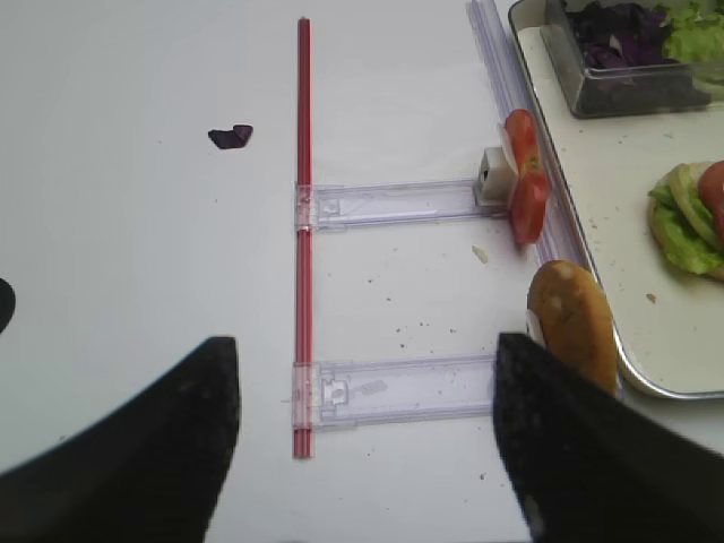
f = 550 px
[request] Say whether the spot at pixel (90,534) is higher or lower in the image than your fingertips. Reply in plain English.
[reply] In the image, the spot at pixel (90,534) appears lower than the fingertips.
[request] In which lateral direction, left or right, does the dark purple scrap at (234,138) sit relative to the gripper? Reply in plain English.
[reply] For alignment with the dark purple scrap at (234,138), the direction of travel is left.
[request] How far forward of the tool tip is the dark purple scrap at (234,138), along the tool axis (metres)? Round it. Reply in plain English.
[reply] The axial distance from the jaws to the dark purple scrap at (234,138) is 0.35 m.
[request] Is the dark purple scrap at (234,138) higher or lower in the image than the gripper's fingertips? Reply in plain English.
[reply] The dark purple scrap at (234,138) is higher in the image.
